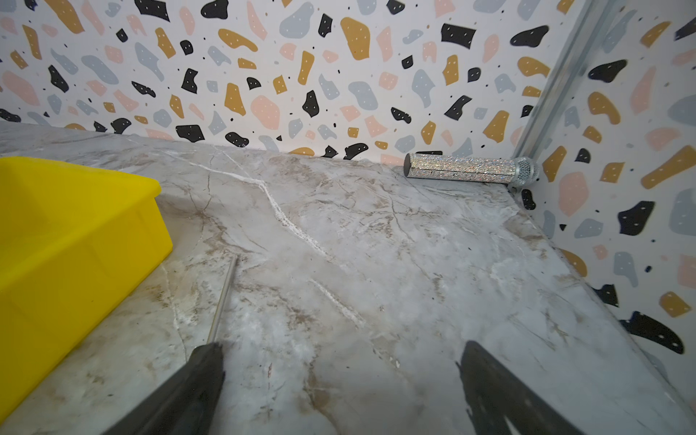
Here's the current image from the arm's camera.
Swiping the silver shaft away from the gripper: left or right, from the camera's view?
left
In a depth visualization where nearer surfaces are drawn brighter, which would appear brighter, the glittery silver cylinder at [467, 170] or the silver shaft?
the silver shaft
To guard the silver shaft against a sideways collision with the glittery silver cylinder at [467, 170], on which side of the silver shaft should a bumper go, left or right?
right
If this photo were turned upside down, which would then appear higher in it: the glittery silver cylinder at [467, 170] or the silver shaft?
the silver shaft
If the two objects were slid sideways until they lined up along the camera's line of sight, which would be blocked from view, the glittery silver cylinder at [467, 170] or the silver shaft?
the glittery silver cylinder
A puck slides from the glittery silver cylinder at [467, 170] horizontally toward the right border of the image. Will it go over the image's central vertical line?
no
